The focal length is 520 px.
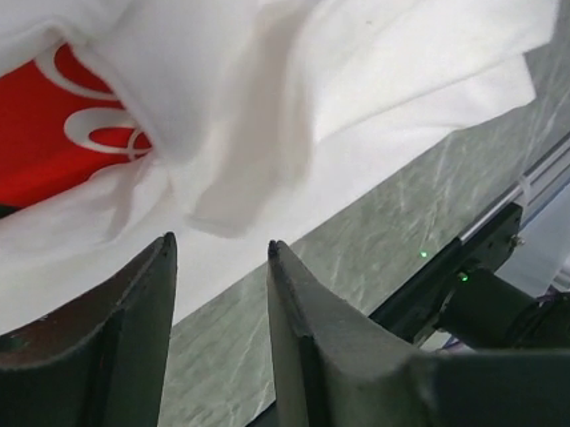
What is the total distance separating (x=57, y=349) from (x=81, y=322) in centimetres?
1.4

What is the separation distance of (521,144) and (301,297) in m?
0.403

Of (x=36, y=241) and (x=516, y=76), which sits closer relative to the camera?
(x=36, y=241)

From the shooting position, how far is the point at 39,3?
143mm

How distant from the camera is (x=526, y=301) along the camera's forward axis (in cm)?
42.3

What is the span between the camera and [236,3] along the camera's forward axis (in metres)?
0.186

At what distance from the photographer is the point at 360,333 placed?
3.31 inches

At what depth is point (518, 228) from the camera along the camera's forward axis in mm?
508

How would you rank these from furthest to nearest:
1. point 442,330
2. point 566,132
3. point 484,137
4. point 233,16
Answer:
point 566,132 > point 442,330 > point 484,137 > point 233,16

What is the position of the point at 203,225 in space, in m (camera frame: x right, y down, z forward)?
(-0.036, 0.005, 0.225)

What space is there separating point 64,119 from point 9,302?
0.071 meters

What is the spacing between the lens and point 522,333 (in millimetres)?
405

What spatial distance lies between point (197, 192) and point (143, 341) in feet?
0.368

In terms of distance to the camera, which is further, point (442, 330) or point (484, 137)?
point (442, 330)

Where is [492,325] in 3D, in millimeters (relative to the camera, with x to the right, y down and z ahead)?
(158, 86, 418)

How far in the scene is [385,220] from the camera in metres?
0.347

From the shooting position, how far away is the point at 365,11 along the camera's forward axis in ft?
0.705

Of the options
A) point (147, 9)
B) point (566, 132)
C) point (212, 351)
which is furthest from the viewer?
point (566, 132)

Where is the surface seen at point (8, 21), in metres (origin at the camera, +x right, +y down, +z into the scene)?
(-0.079, -0.055, 0.140)

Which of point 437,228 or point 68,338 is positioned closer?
point 68,338

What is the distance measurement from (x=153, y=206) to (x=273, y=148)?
0.059m

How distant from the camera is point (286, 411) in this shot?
0.092 m

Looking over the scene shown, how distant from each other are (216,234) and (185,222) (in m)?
0.020
